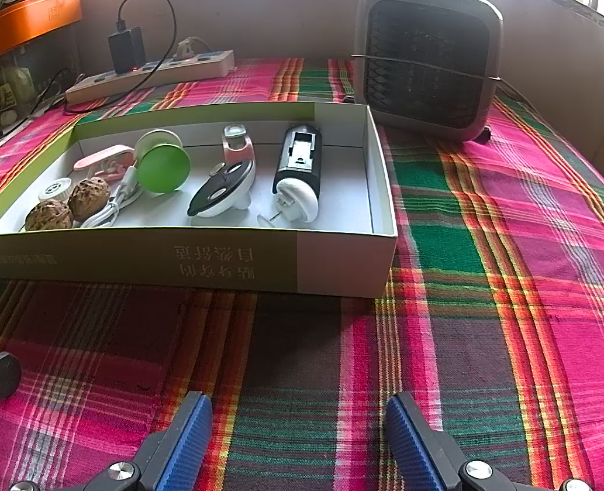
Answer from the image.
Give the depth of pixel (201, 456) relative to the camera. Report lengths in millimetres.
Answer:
I'd estimate 96mm.
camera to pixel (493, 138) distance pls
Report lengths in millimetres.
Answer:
309mm, roughly.
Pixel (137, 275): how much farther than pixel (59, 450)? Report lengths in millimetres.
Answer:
Just about 55mm.
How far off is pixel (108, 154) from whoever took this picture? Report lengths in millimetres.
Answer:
About 221mm.
